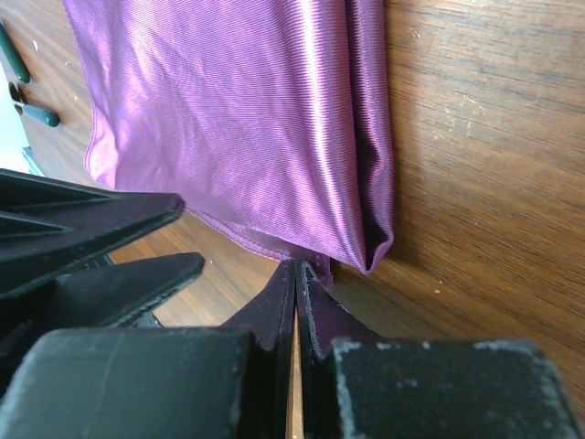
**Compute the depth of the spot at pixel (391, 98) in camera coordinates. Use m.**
approx. 0.098 m

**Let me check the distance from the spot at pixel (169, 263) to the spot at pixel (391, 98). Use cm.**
approx. 11.7 cm

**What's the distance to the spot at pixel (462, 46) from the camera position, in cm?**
approx. 8.1 cm

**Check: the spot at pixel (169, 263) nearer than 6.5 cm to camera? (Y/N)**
N

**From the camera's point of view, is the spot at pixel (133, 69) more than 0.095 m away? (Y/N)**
Y

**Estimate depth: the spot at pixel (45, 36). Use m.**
approx. 0.301 m

